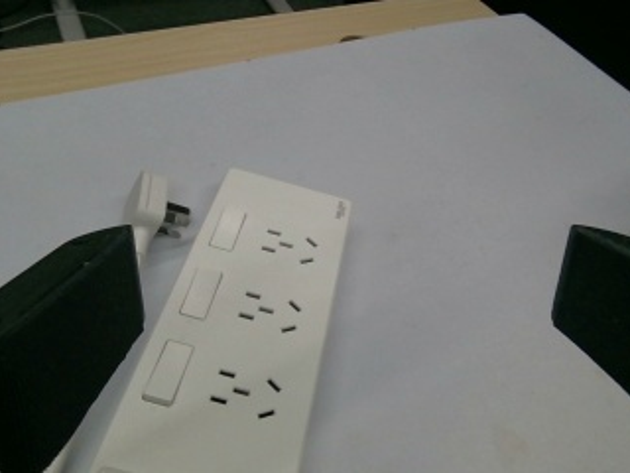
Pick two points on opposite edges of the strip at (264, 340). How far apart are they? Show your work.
Actual span ≈ 8.3 cm
Edges: (161, 320), (321, 352)
Span in pixels = √((321 − 161)² + (352 − 320)²) = 163 px
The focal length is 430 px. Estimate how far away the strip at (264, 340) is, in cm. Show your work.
Depth = focal length × actual span ÷ span in pixels = 430 × 8.3 ÷ 163 = 21.9 cm
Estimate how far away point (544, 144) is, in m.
0.399
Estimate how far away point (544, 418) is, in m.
0.248
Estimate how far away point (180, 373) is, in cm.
20.1
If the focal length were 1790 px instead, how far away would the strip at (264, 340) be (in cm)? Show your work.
Depth = focal length × actual span ÷ span in pixels = 1790 × 8.3 ÷ 163 = 91.1 cm
